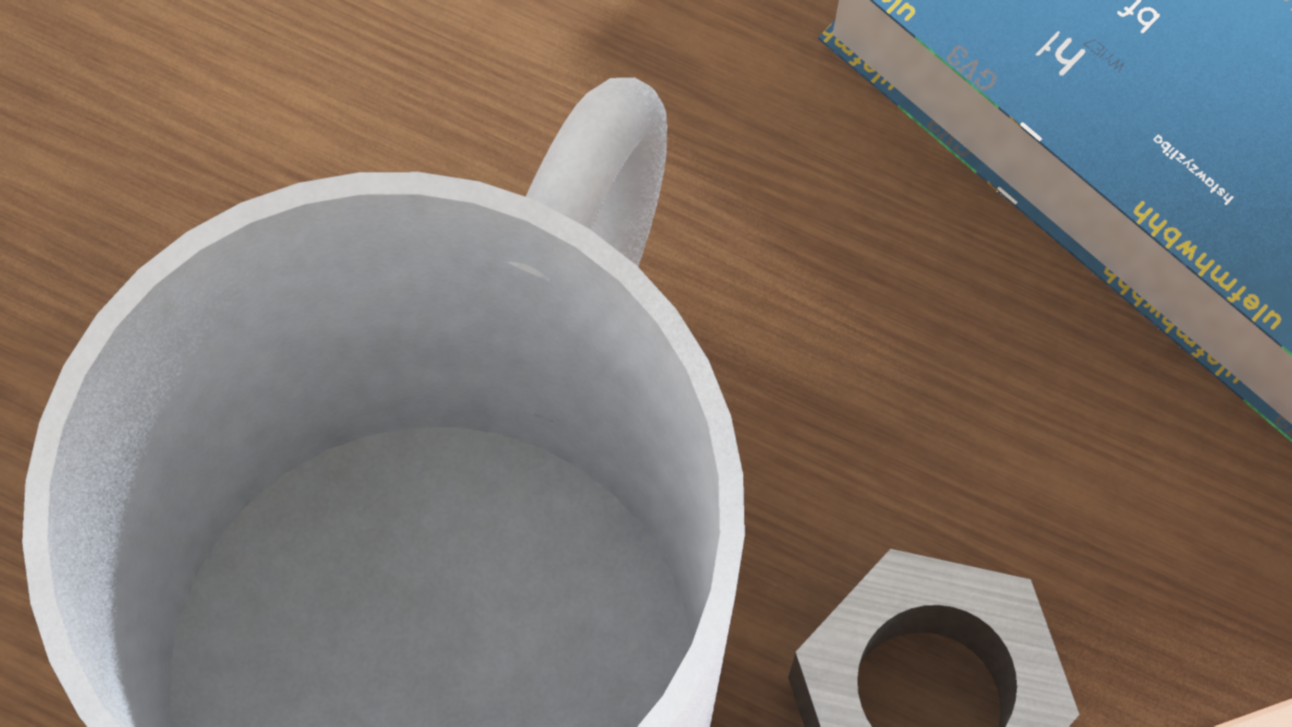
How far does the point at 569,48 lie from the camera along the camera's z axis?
50.7 centimetres

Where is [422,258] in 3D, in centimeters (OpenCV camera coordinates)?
(-3.1, -1.4, 40.3)

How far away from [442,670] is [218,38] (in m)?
0.12

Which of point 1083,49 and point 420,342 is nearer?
point 420,342

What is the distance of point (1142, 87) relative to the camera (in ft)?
1.55

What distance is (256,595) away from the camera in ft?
1.55

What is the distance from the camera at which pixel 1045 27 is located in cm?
47.7

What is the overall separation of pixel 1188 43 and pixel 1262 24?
0.01 meters

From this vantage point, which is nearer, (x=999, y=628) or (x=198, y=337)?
(x=198, y=337)

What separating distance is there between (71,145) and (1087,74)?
0.17m

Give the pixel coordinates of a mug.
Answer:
(397, 461)

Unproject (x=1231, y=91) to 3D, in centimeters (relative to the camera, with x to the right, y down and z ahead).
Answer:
(9.4, -4.4, 47.4)

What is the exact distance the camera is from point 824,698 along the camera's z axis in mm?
453

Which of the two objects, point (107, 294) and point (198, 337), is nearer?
point (198, 337)

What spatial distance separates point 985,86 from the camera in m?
0.47

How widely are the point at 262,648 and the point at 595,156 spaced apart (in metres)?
0.12

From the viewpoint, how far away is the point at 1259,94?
47.4 centimetres

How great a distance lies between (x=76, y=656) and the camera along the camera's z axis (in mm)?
362
